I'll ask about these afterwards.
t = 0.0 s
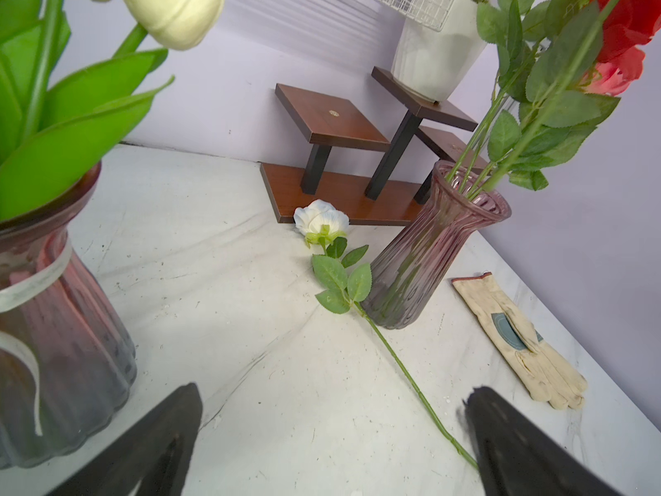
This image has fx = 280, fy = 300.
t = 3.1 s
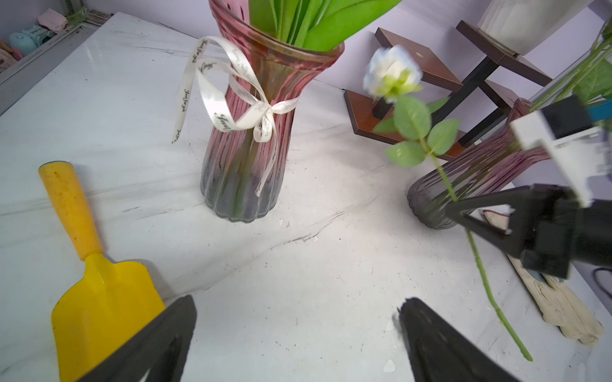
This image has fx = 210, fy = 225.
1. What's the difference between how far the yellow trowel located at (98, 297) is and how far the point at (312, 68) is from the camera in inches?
2.0 inches
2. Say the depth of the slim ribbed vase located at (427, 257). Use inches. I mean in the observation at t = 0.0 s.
13.3 inches
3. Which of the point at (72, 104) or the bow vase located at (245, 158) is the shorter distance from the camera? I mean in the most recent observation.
the bow vase located at (245, 158)
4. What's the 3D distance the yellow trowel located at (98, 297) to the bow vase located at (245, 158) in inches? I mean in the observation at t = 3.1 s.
6.9 inches
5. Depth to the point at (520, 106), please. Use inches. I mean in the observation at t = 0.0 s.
12.2 inches
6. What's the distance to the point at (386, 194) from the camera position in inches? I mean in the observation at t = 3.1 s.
16.7 inches
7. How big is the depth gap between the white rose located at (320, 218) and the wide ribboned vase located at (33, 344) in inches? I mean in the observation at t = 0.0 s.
12.0 inches
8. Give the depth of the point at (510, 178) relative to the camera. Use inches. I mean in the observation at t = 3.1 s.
12.5 inches
